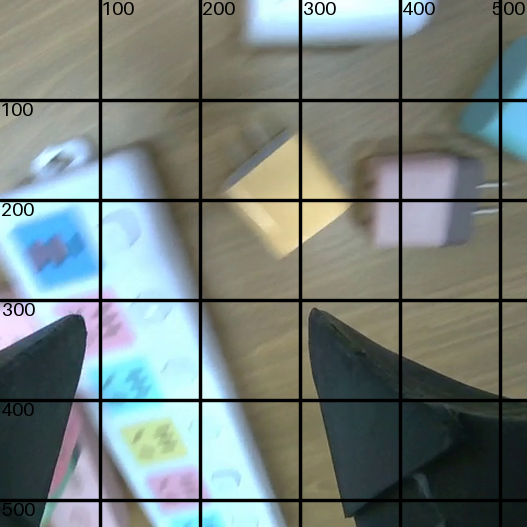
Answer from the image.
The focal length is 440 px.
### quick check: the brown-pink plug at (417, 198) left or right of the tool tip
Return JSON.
{"value": "right"}

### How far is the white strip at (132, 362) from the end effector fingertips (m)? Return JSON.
{"value_m": 0.091}

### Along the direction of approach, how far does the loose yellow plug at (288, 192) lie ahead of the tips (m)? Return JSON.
{"value_m": 0.067}

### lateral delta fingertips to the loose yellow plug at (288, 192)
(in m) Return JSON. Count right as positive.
{"right_m": 0.040}

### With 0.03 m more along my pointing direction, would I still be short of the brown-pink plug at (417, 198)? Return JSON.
{"value": true}

